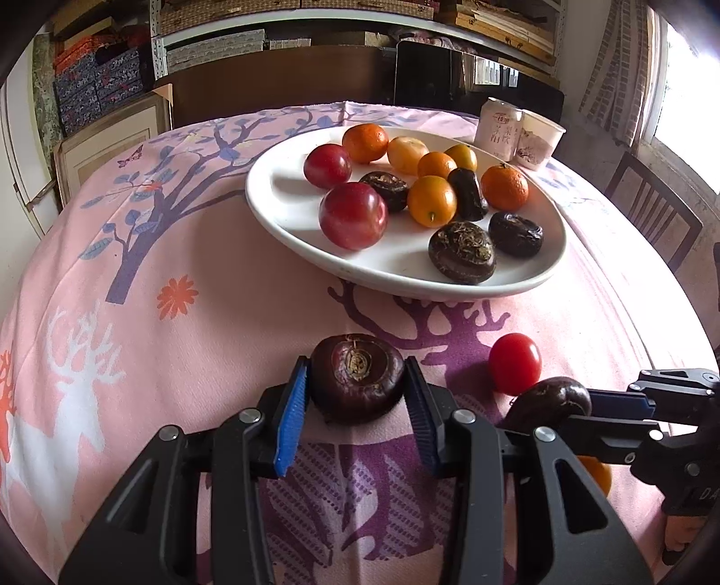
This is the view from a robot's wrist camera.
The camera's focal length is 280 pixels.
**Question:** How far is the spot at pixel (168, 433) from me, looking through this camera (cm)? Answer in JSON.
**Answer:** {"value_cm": 6.2}

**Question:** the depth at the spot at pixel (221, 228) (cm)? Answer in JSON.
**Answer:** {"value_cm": 19.1}

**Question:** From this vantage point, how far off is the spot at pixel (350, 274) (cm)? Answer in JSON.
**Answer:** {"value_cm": 12.2}

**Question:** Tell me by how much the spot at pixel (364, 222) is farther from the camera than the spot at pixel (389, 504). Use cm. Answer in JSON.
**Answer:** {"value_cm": 5.6}

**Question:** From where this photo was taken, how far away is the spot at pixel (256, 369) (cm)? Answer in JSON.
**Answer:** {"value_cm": 12.7}

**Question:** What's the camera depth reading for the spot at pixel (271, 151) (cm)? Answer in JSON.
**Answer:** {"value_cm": 21.0}

